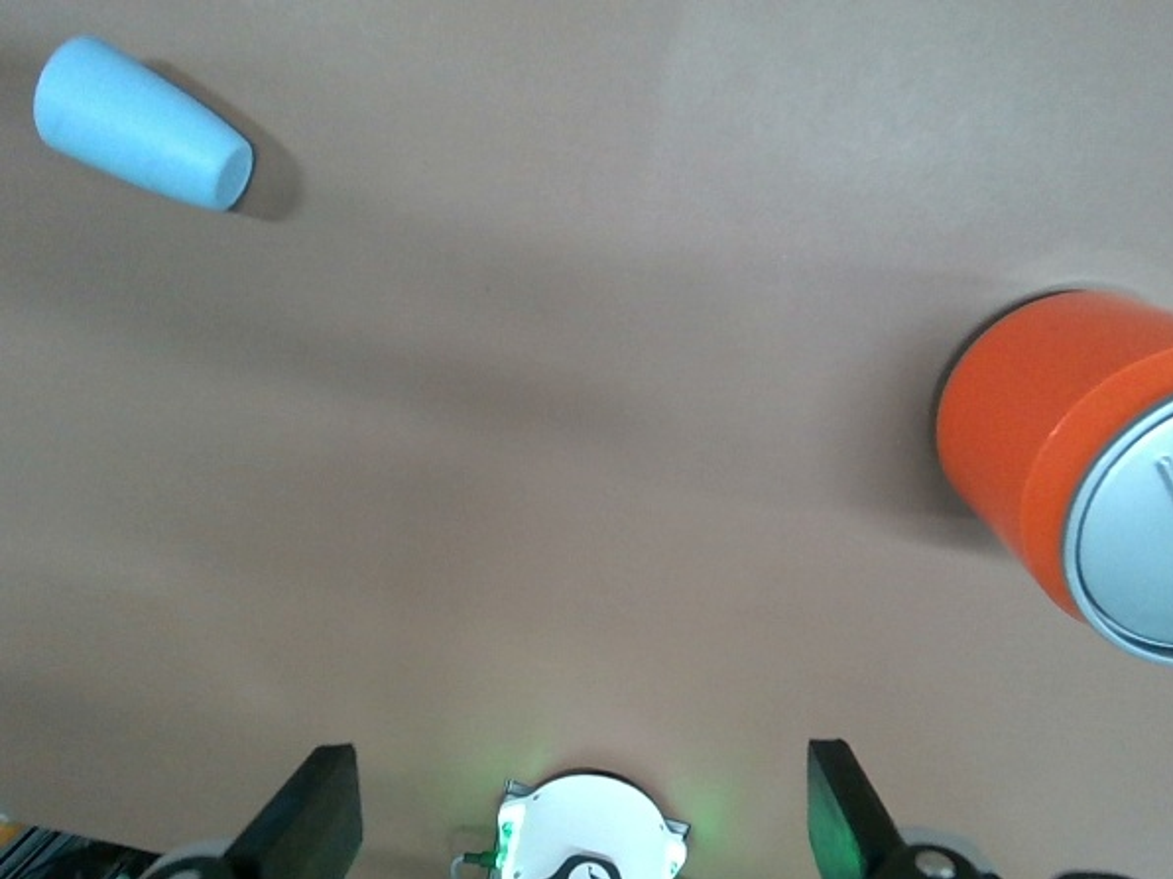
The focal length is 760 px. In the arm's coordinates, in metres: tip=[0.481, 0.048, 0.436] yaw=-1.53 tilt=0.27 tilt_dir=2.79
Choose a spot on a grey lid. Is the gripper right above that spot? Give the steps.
Grey lid: pixel (1162, 541)
Where the gripper would land: (676, 345)
Error right in the image ≈ 0.257 m
Error up in the image ≈ -0.058 m
Image right, in the arm's axes = (cos(yaw), sin(yaw)) = (cos(-1.53), sin(-1.53)) = (0.041, -0.999)
Image up, in the arm's axes = (-sin(yaw), cos(yaw)) = (0.999, 0.041)
Move = error right · image right + error up · image up = 0.257 · (0.041, -0.999) + (-0.058) · (0.999, 0.041) = (-0.047, -0.259) m
Target = tip + move = (0.481, 0.048) + (-0.047, -0.259) = (0.434, -0.211) m
Distance to move = √((-0.047)² + (-0.259)²) = 0.263 m
Lined up (within 0.02 m)? 0.263 ≥ 0.02, so no
